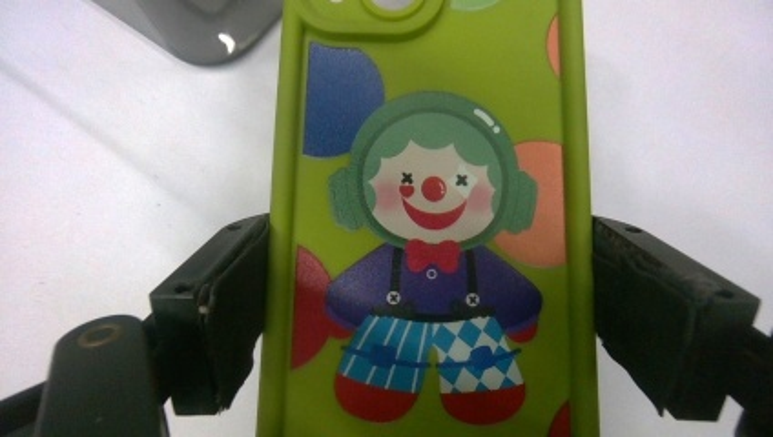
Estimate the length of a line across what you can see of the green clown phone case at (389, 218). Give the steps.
Actual size ≈ 6.6 cm
Opposite edges: (272, 218), (589, 218)
Size in pixels = 589 - 272 = 317 px
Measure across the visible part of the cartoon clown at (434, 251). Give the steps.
Actual size ≈ 5.9 cm
Opposite edges: (432, 375), (437, 93)
Size in pixels = sqrt((437 - 432)^2 + (375 - 93)^2) = 282 px
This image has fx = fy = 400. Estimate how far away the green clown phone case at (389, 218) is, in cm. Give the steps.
Distance from the camera = focal length * actual size / size in pixels = 400 * 6.6 / 317 = 8.3 cm
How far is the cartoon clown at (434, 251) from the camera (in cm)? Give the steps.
Distance from the camera = focal length * actual size / size in pixels = 400 * 5.9 / 282 = 8.4 cm
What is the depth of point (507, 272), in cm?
8.1
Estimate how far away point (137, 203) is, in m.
0.14
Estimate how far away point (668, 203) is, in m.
0.14
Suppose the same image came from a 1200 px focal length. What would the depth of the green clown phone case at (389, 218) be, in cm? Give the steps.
Distance from the camera = focal length * actual size / size in pixels = 1200 * 6.6 / 317 = 25.0 cm
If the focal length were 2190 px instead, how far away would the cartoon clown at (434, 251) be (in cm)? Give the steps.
Distance from the camera = focal length * actual size / size in pixels = 2190 * 5.9 / 282 = 45.8 cm
